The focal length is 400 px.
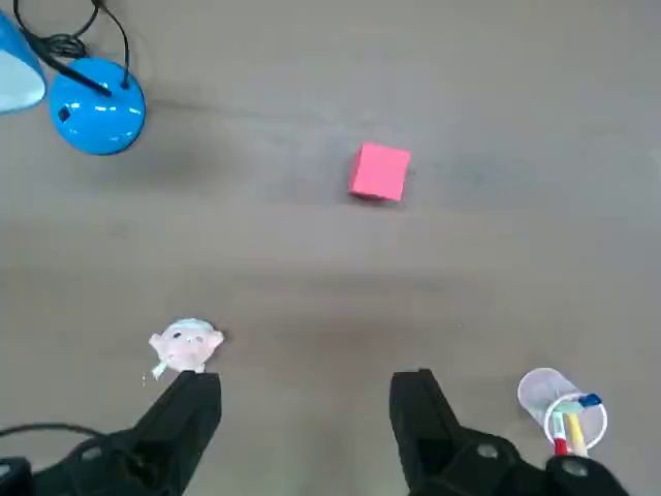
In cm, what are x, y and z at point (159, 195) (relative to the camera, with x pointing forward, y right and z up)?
(62.0, -27.1, 8.8)

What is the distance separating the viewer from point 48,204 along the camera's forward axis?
2.038ft

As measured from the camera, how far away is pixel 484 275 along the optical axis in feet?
2.089

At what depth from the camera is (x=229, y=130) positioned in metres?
0.607

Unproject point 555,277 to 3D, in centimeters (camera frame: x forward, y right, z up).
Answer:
(63.8, 35.6, -4.0)

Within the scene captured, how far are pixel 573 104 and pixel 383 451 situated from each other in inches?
24.93

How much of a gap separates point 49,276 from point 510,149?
2.478ft

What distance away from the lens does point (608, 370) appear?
659mm

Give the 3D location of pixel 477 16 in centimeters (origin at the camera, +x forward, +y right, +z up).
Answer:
(58.6, 21.3, 35.0)

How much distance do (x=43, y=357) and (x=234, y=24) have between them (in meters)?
0.611

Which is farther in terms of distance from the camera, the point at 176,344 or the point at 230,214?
the point at 230,214

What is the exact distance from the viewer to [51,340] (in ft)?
2.126

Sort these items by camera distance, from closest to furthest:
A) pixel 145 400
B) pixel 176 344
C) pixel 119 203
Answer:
1. pixel 176 344
2. pixel 119 203
3. pixel 145 400

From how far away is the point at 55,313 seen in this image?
2.108 feet

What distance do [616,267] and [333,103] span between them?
519mm

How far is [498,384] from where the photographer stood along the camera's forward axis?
66.2 cm

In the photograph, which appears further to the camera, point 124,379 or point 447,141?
point 124,379

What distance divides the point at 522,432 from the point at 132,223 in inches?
28.70

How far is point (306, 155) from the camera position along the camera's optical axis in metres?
0.612

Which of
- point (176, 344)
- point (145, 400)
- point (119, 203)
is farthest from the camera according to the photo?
point (145, 400)

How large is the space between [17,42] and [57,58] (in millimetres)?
418

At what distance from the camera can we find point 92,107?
58.8 cm
